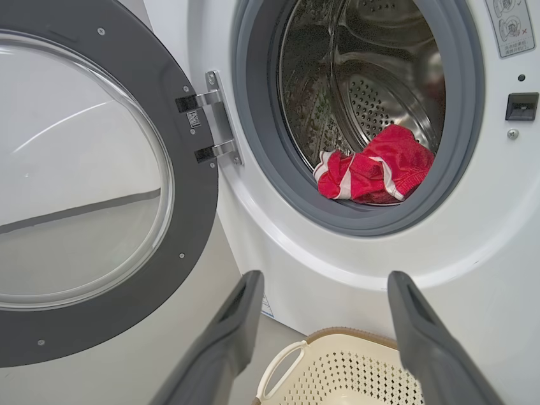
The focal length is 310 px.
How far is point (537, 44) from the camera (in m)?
0.23
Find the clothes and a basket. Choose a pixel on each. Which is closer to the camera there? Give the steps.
Clothes: at (377, 168), depth ~ 45.5 cm
Basket: at (341, 383), depth ~ 54.0 cm
Depths: 45.5 < 54.0
Closer: clothes
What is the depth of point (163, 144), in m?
0.44
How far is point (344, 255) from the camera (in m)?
0.48
